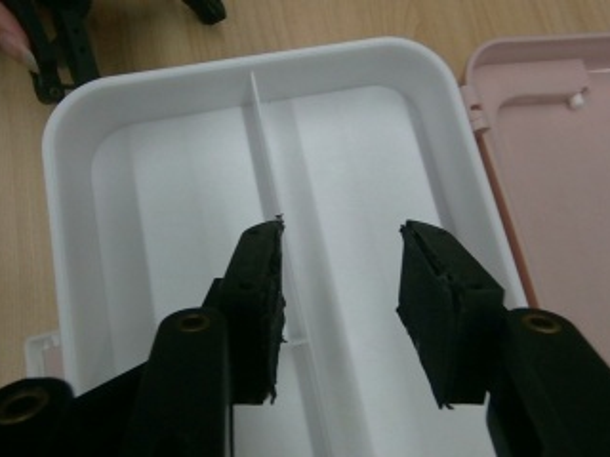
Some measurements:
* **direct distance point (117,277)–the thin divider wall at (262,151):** 7.8cm
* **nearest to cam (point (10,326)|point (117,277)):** Point (117,277)
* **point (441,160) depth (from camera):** 17.7cm
